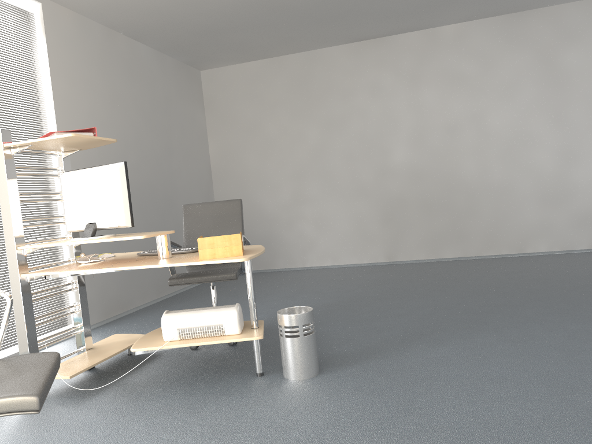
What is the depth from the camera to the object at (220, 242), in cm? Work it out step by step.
Opposite edges: (197, 243), (242, 239)
True size across the line of sight ≈ 24.8 cm
Size in the image = sqrt((242 - 197)^2 + (243 - 239)^2) = 45 px
Focal length ≈ 510 px
Depth = focal length * true size / size in the image = 510 * 24.8 / 45 = 281.1 cm
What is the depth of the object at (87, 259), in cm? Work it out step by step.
Opposite edges: (76, 260), (101, 258)
True size across the line of sight ≈ 16.3 cm
Size in the image = sqrt((101 - 76)^2 + (260 - 258)^2) = 25 px
Depth = focal length * true size / size in the image = 510 * 16.3 / 25 = 332.5 cm
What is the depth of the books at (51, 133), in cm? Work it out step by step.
Opposite edges: (38, 137), (97, 135)
True size across the line of sight ≈ 35.1 cm
Size in the image = sqrt((97 - 38)^2 + (137 - 135)^2) = 59 px
Depth = focal length * true size / size in the image = 510 * 35.1 / 59 = 303.4 cm
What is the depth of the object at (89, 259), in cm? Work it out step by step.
Opposite edges: (76, 261), (103, 258)
True size across the line of sight ≈ 17.3 cm
Size in the image = sqrt((103 - 76)^2 + (261 - 258)^2) = 27 px
Depth = focal length * true size / size in the image = 510 * 17.3 / 27 = 326.8 cm
